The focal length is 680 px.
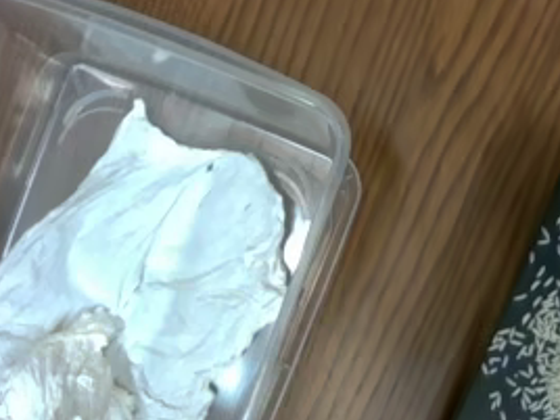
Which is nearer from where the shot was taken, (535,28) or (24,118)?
(535,28)

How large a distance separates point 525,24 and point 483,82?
0.124 ft

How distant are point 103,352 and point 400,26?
9.20 inches

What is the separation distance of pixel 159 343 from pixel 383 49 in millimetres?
199

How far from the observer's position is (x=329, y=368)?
365mm

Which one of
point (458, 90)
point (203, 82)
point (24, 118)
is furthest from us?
point (24, 118)

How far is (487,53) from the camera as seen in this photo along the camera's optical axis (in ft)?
1.182

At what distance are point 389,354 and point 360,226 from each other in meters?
0.071

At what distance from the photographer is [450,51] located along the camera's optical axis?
0.364 m

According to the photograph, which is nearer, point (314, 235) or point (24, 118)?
point (314, 235)

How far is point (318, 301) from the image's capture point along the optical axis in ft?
1.201

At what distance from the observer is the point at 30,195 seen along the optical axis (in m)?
0.395

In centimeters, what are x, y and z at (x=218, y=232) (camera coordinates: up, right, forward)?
(-1.3, -3.2, 36.5)

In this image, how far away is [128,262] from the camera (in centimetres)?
36.8

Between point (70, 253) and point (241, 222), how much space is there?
0.091 metres

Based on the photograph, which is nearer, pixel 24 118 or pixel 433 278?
pixel 433 278

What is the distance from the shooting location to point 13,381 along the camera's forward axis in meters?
0.326

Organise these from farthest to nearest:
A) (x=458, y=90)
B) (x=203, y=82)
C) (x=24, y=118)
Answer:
(x=24, y=118)
(x=458, y=90)
(x=203, y=82)

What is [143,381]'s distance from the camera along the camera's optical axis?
0.365 metres

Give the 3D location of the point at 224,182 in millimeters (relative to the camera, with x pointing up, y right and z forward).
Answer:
(14, -28, 366)

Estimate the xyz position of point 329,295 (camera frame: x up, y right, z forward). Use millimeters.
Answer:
(-47, 28, 367)

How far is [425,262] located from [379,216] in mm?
35

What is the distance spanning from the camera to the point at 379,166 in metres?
0.367
